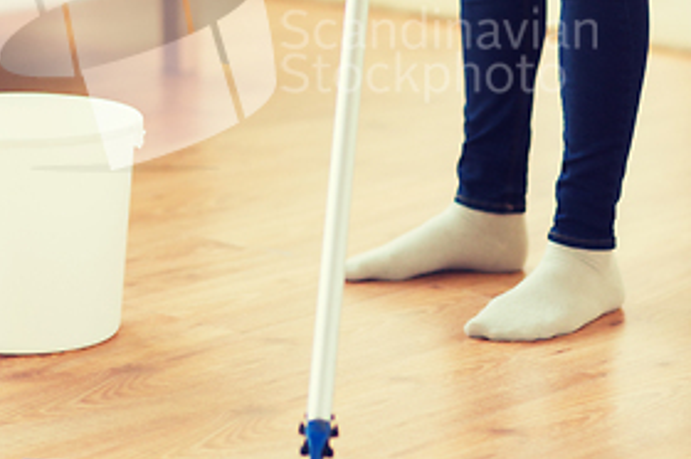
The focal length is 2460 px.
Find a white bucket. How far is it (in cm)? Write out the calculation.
Position in the image: (20, 218)
Endpoints: (20, 95), (20, 351)
Size in pixels = 351 - 95 = 256 px
Physical size ≈ 27.8 cm
Distance from the camera = focal length · physical size / size in pixels = 2460 · 27.8 / 256 = 267.1 cm
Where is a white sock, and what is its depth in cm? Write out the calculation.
Position in the image: (447, 248)
Endpoints: (346, 267), (524, 230)
Size in pixels = √((524 - 346)² + (267 - 230)²) = 182 px
Physical size ≈ 21.7 cm
Distance from the camera = focal length · physical size / size in pixels = 2460 · 21.7 / 182 = 293.3 cm
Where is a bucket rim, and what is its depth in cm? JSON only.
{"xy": [16, 141], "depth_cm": 259.4}
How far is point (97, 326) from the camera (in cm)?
271.5
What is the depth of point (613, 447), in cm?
246.0
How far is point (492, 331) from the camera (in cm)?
273.5
